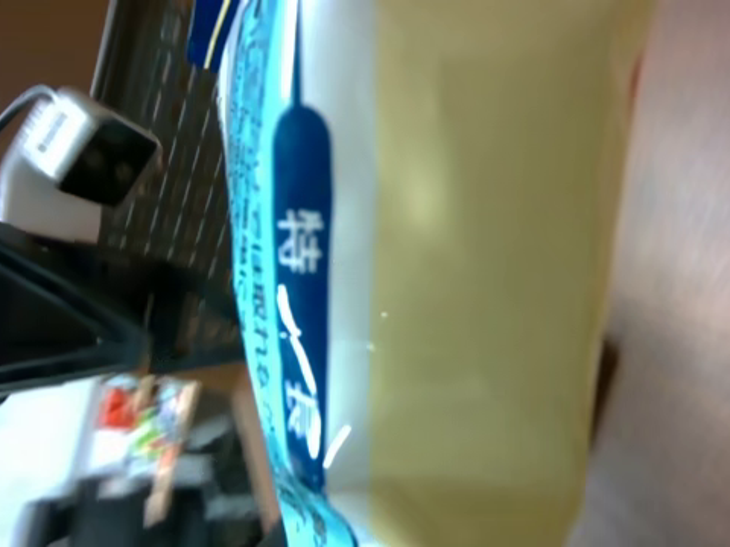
How far from the camera would you say the surface at (x=84, y=467) is, in centimeters? Tell me briefly. I'd say 220.4 centimeters.
From the camera, how far is the surface at (x=193, y=324), in centimeters? Tell me briefly. Looks like 27.4 centimeters.
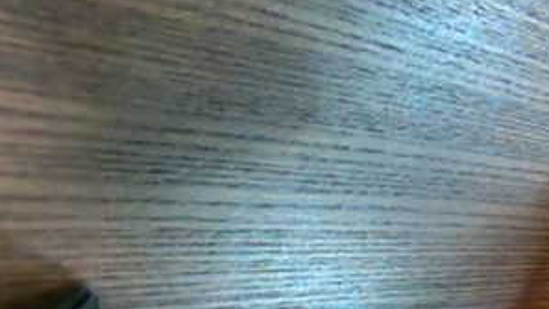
How far from the camera would you say the surface at (x=45, y=47) is, in centimeters? Tell me briefly. I'd say 8.8 centimeters.
From the camera, how far is the surface at (x=342, y=252), in centimeters? Tell me briefly. Looks like 12.8 centimeters.
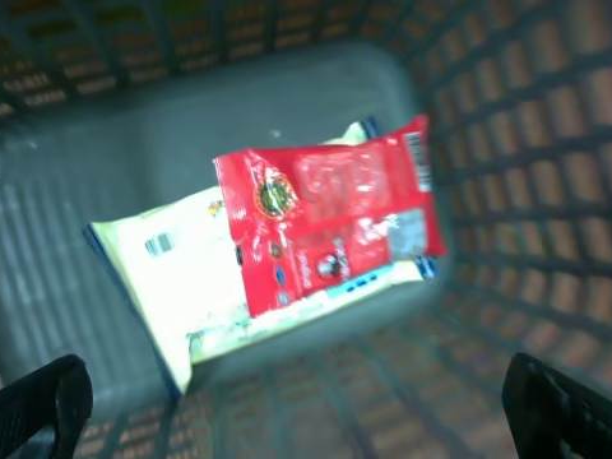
How far from the camera would you say the basket seen at (x=552, y=191) is, in centimeters? Tell me briefly. I'd say 23.4 centimeters.
From the camera, how far is the white packet seen at (x=176, y=276), in centimeters? Tell me briefly. Looks like 28.2 centimeters.
